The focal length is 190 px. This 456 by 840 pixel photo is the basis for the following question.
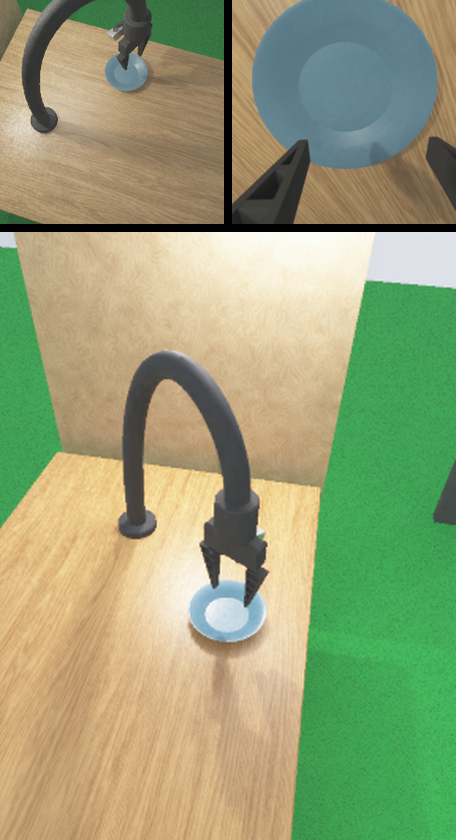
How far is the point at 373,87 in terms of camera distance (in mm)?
173

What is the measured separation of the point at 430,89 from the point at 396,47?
0.046 metres

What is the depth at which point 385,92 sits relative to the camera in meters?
0.174

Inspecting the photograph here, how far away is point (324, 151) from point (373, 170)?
0.068 meters

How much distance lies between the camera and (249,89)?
180 millimetres

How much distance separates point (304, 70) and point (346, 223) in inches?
8.53

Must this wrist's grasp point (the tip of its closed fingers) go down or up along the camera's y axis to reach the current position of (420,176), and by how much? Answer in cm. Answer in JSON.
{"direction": "down", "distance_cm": 5.6}

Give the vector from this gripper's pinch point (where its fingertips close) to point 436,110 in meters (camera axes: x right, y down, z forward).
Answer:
(0.080, -0.023, 0.078)

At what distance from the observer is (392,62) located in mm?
160

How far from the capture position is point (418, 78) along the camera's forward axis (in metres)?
0.157

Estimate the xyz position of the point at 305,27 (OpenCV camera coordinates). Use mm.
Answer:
(-30, -65, 143)

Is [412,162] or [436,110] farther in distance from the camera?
[412,162]

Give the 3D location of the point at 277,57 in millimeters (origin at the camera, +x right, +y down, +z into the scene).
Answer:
(-54, -44, 153)

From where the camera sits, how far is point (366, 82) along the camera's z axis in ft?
0.561

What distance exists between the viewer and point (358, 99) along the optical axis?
17.8 cm

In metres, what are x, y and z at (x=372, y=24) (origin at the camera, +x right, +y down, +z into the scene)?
(0.022, -0.068, 0.142)

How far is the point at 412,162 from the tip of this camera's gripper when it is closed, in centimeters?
13.0

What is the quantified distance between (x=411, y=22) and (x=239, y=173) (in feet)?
0.785

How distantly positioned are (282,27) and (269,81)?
4.6 cm

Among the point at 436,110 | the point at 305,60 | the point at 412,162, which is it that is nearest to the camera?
the point at 305,60

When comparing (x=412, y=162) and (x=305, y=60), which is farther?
(x=412, y=162)

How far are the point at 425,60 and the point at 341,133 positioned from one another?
0.104 meters

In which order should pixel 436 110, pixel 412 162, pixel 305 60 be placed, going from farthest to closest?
pixel 412 162 > pixel 436 110 > pixel 305 60

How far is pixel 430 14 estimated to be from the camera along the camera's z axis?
150 millimetres

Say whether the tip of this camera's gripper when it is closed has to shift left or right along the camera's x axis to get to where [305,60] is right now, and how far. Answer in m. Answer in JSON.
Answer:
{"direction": "left", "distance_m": 0.048}

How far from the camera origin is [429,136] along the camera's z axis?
19.8cm
